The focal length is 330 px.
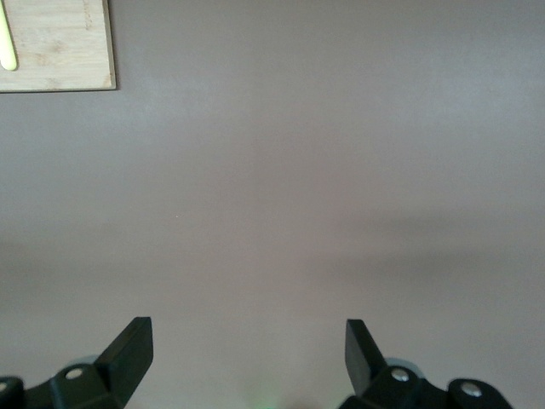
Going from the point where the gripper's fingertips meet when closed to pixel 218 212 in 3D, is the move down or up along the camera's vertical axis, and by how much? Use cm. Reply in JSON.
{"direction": "up", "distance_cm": 4.8}

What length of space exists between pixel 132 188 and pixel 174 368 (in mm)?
366

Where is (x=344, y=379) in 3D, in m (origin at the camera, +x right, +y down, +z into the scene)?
(0.139, 0.346, 0.652)

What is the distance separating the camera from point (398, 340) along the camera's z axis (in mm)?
633

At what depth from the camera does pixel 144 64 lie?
1.780ft

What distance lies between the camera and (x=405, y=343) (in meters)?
0.634

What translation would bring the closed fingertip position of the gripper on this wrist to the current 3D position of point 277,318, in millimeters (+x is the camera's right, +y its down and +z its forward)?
(16, 155, 464)

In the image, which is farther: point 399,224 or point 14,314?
point 14,314

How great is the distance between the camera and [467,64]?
535 millimetres

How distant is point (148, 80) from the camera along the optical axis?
0.548m

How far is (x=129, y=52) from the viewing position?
53.9 centimetres

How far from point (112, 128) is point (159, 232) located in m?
0.197

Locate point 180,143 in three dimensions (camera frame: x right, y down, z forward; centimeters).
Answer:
(-16.1, -10.7, 56.7)

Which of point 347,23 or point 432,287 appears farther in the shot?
point 432,287

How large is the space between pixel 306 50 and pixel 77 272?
57.2 cm

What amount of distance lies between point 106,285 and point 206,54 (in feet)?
1.493

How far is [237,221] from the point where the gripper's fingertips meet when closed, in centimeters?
43.3

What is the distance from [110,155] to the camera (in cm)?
57.3

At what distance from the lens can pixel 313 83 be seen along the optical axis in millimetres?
545

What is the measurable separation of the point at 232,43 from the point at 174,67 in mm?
105

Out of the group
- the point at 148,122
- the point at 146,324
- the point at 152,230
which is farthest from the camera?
the point at 152,230

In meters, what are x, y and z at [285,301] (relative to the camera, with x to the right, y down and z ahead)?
(0.021, 0.180, 0.621)

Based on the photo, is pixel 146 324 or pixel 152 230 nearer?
pixel 146 324

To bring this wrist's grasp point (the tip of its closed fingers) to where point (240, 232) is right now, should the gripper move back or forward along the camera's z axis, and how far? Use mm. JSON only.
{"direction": "forward", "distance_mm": 432}

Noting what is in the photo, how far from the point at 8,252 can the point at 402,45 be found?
2.588 ft

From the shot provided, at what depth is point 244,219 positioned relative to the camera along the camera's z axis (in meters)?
0.591

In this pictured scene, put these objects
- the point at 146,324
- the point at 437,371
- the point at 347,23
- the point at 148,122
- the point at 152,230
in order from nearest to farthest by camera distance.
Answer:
the point at 146,324
the point at 347,23
the point at 148,122
the point at 152,230
the point at 437,371
